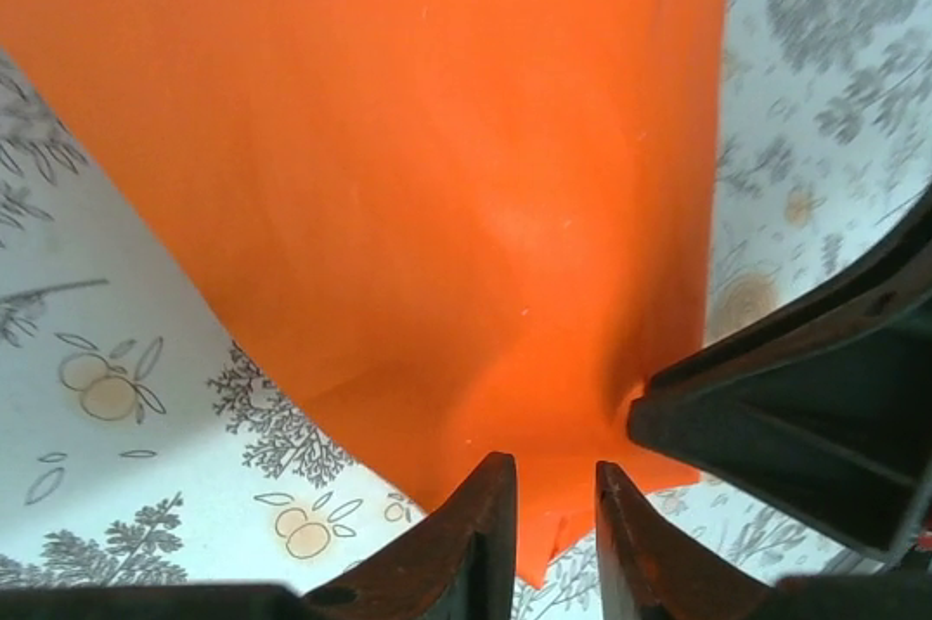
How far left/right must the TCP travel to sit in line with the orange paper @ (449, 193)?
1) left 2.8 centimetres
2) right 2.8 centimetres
1
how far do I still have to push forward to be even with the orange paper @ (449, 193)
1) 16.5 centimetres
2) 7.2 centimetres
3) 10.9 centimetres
2
